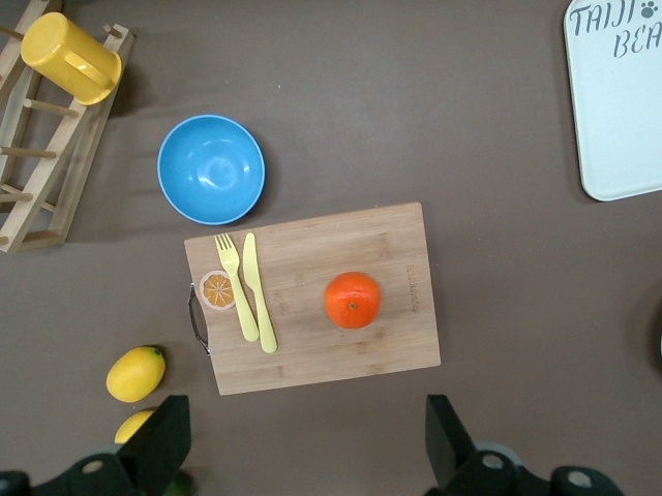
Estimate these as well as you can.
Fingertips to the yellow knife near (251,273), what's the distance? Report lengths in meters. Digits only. 0.405
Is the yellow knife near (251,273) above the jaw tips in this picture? yes
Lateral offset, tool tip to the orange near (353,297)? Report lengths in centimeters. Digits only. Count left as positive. -3.3
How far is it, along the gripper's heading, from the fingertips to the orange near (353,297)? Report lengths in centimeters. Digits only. 33.8
